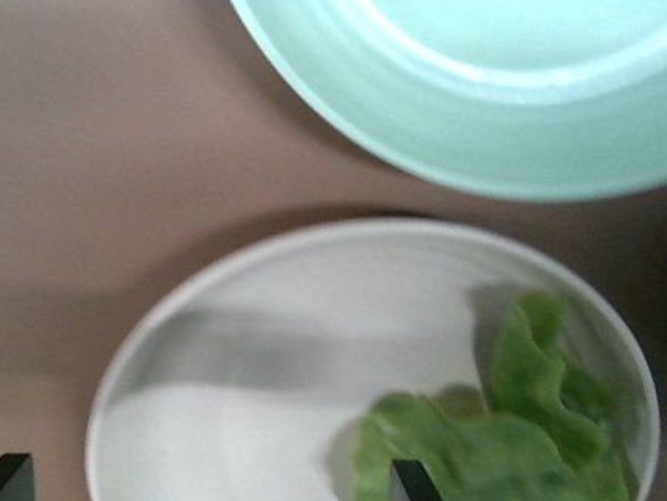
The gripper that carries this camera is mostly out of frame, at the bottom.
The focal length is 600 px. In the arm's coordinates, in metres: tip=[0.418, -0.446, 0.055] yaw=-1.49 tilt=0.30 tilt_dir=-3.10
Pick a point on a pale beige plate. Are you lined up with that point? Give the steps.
Pale beige plate: pixel (246, 425)
Where the gripper would land: (223, 375)
Offset right in the image ≈ 0.008 m
Offset up in the image ≈ -0.023 m
Image right, in the arm's axes = (cos(yaw), sin(yaw)) = (cos(-1.49), sin(-1.49)) = (0.081, -0.997)
Image up, in the arm's axes = (-sin(yaw), cos(yaw)) = (0.997, 0.081)
Move = offset right × image right + offset up × image up = 0.008 × (0.081, -0.997) + (-0.023) × (0.997, 0.081) = (-0.022, -0.010) m
Goal = tip + move = (0.418, -0.446) + (-0.022, -0.010) = (0.396, -0.456) m
Distance to move = √((-0.022)² + (-0.010)²) = 0.024 m
Lined up (within 0.02 m)? 0.024 ≥ 0.02, so no
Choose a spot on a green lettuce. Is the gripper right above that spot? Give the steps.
Green lettuce: pixel (526, 458)
Where the gripper would land: (223, 375)
Offset right in the image ≈ 0.104 m
Offset up in the image ≈ -0.021 m
Image right, in the arm's axes = (cos(yaw), sin(yaw)) = (cos(-1.49), sin(-1.49)) = (0.081, -0.997)
Image up, in the arm's axes = (-sin(yaw), cos(yaw)) = (0.997, 0.081)
Move = offset right × image right + offset up × image up = 0.104 × (0.081, -0.997) + (-0.021) × (0.997, 0.081) = (-0.013, -0.105) m
Goal = tip + move = (0.418, -0.446) + (-0.013, -0.105) = (0.405, -0.551) m
Distance to move = √((-0.013)² + (-0.105)²) = 0.106 m
Lined up (within 0.02 m)? 0.106 ≥ 0.02, so no
